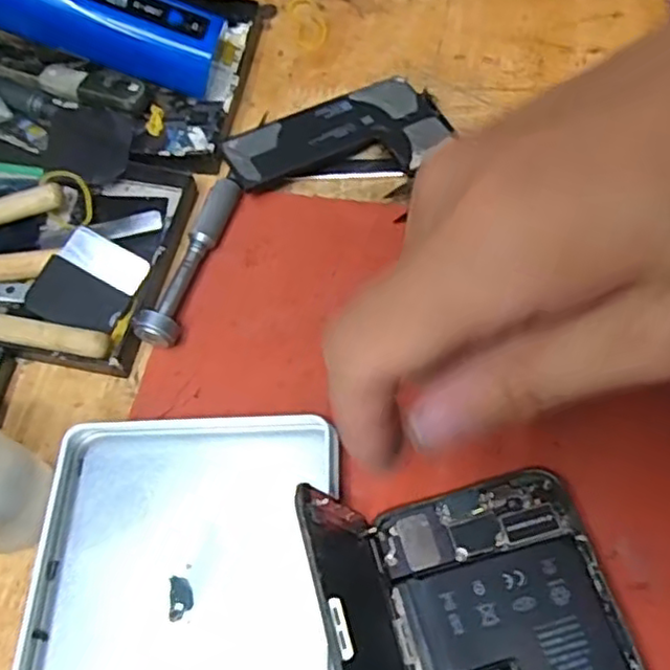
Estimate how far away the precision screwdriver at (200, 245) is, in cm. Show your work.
Edges: (233, 177), (149, 344)
True size across the line of sight ≈ 7.8 cm
Size in the image = √((233 − 149)² + (344 − 177)²) = 187 px
Focal length ≈ 700 px
Depth = focal length × true size ÷ size in the image = 700 × 7.8 ÷ 187 = 29.2 cm
